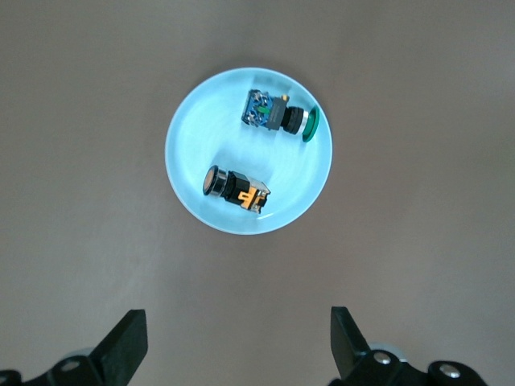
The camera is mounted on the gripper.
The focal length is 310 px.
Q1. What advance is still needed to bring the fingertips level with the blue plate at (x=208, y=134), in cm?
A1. around 18.8 cm

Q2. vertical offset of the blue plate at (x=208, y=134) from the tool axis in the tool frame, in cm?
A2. up: 11.4 cm

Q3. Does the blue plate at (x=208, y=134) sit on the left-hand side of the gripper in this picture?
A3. yep

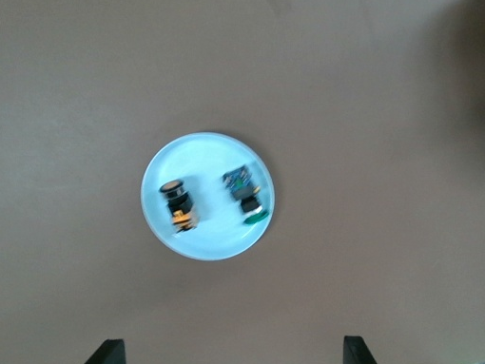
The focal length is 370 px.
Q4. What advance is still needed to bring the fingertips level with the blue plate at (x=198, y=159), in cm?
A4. around 35.9 cm

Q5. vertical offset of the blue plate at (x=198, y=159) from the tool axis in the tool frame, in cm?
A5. up: 9.6 cm

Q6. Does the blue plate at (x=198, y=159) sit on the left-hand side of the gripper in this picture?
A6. yep

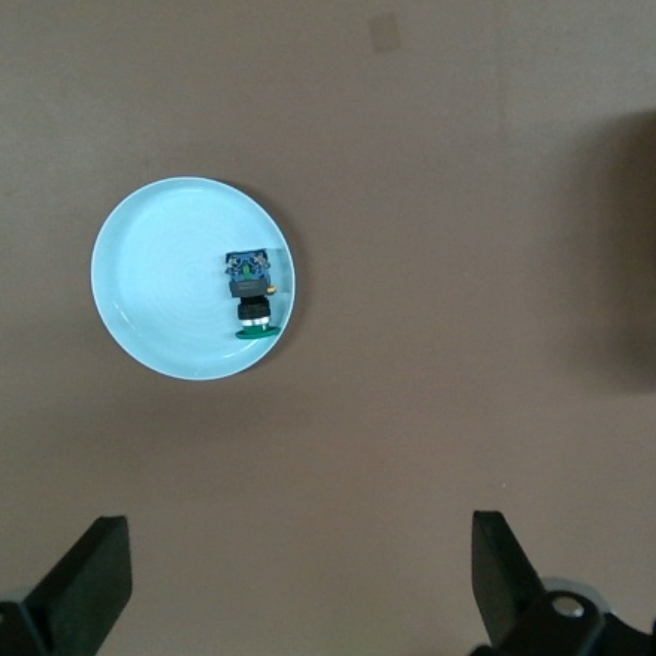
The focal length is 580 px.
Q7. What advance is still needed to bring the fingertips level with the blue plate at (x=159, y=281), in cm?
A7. around 37.7 cm

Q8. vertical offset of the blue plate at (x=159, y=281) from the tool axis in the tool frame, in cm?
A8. up: 5.0 cm

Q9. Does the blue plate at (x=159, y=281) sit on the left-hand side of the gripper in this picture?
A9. yep

